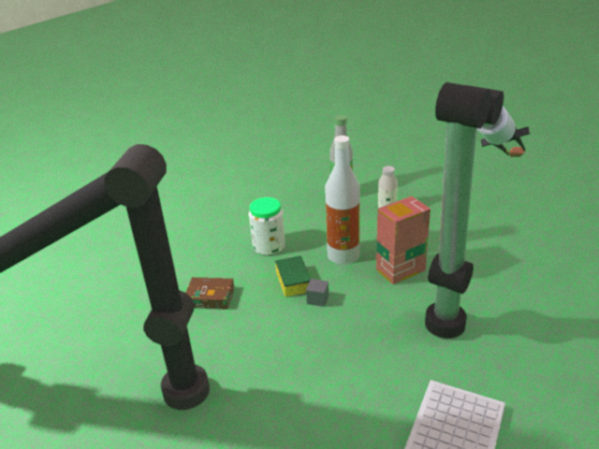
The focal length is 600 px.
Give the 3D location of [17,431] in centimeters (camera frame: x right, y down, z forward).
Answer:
(-49.0, 36.0, 104.0)

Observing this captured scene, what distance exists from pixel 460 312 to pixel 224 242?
603 millimetres

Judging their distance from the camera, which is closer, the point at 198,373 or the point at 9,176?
the point at 198,373

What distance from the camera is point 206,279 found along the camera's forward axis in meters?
1.32

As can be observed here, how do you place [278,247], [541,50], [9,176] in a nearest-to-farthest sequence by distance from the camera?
[278,247] → [9,176] → [541,50]

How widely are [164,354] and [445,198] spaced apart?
1.781 feet

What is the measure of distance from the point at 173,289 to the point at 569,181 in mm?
1193

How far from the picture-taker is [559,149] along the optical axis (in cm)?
180.7

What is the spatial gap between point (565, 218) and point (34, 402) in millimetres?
1266

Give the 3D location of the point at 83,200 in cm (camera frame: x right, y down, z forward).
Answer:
(-30.7, -3.4, 85.2)

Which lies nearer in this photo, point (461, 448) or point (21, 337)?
point (461, 448)

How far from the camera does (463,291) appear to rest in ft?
3.66

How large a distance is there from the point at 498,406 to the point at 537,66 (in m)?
1.79

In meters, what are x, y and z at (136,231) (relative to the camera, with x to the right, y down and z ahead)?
(-0.238, 0.010, 0.871)

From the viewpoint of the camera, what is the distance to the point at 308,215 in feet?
5.15

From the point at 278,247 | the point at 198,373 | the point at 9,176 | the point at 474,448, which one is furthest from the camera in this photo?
the point at 9,176

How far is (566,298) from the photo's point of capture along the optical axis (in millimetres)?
1251

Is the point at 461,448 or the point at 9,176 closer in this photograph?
the point at 461,448

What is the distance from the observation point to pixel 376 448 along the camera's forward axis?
975 millimetres

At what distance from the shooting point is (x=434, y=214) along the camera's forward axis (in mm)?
1543

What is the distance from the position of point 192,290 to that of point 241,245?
0.719 ft

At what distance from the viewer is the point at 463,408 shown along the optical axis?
39.84 inches

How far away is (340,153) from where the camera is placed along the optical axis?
125.8 centimetres
